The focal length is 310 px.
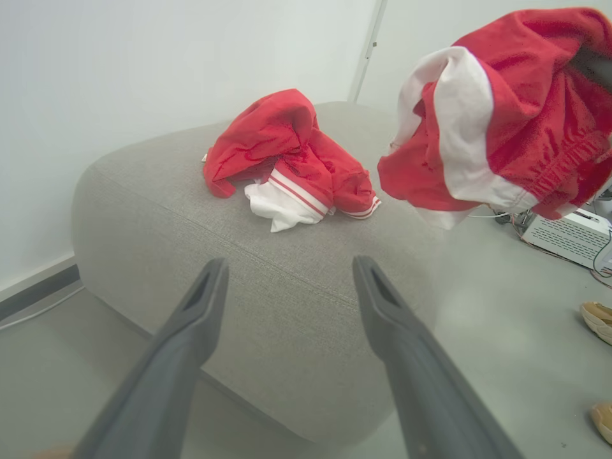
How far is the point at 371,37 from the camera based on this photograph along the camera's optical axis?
1.429 m

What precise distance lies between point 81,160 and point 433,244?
2.017ft

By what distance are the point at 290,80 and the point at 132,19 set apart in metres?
0.616

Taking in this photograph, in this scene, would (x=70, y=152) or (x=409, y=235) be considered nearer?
(x=409, y=235)

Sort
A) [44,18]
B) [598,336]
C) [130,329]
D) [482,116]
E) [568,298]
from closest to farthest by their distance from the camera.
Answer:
[482,116] < [44,18] < [130,329] < [598,336] < [568,298]

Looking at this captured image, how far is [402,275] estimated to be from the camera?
36.7 cm

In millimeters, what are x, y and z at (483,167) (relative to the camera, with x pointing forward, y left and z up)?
(221, -125, 43)

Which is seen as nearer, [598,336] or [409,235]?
[409,235]

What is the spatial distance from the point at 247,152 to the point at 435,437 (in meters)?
0.356

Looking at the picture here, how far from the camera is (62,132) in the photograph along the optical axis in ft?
1.612

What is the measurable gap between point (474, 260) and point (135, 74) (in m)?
1.088

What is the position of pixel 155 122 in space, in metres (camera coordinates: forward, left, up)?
(0.655, 0.325, 0.231)

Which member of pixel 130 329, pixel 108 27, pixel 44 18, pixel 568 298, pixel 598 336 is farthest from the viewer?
pixel 568 298

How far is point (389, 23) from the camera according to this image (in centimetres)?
137.1

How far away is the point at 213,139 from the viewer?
0.531 m

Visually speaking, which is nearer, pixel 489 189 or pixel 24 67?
pixel 489 189

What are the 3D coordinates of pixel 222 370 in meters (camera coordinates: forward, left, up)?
(0.423, 0.114, -0.191)

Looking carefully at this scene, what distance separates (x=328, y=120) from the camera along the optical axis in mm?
750

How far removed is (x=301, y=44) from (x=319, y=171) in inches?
32.56

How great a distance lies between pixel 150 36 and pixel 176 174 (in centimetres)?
32.6

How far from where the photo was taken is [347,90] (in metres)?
1.572

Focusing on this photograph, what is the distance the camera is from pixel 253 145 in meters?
0.366

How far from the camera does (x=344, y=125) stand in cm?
75.0
